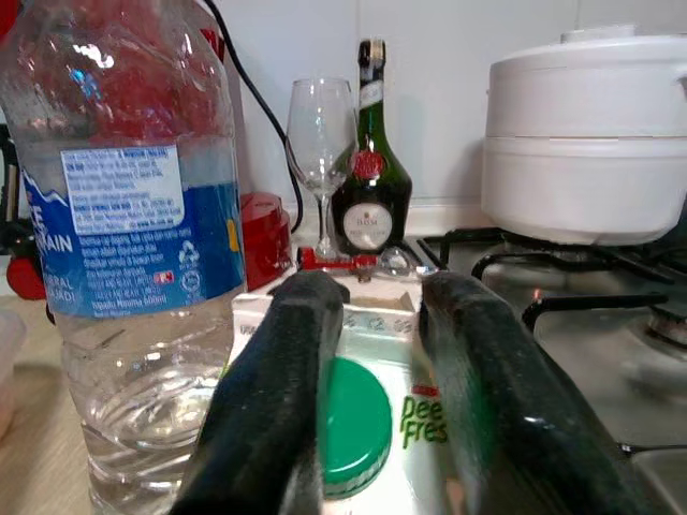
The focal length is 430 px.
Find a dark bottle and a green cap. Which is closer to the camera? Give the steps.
Dark bottle: pixel (370, 176), depth ≈ 47.3 cm
Green cap: pixel (354, 433), depth ≈ 9.0 cm
Compare the depths: 9.0 < 47.3
Closer: green cap
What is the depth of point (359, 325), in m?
0.112
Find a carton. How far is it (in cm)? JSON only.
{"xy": [419, 417], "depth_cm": 9.9}
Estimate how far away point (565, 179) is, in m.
0.372
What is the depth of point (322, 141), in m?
0.451
